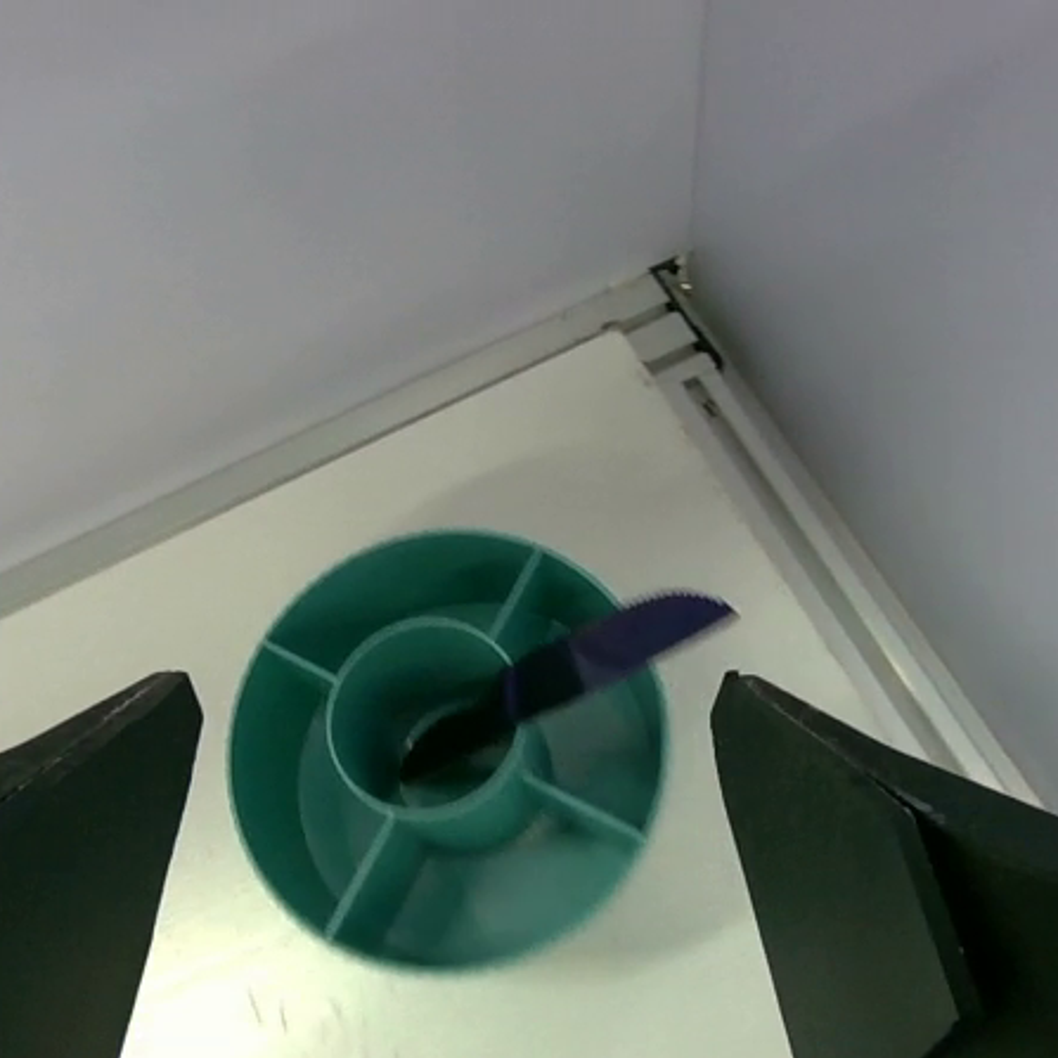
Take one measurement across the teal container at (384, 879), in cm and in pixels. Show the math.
Actual size ≈ 15.7 cm
Opposite edges: (448, 531), (448, 969)
Size in the image = 969 − 531 = 438 px
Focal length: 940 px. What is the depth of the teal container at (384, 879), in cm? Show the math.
Depth = focal length × actual size / size in the image = 940 × 15.7 / 438 = 33.7 cm
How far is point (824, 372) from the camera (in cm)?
40.7
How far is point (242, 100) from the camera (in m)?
0.33
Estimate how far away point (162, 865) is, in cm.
13.4
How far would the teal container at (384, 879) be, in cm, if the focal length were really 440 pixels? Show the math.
Depth = focal length × actual size / size in the image = 440 × 15.7 / 438 = 15.8 cm
